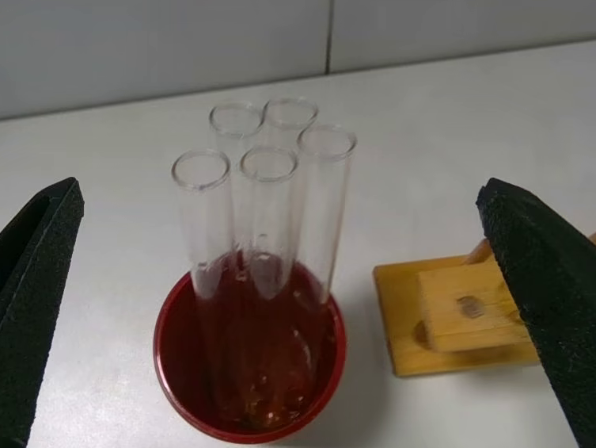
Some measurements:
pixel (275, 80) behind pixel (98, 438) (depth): 0.11 m
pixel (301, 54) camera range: 0.37 m
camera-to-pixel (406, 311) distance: 0.31 m
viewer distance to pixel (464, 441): 0.29 m
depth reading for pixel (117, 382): 0.30 m
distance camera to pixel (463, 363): 0.30 m
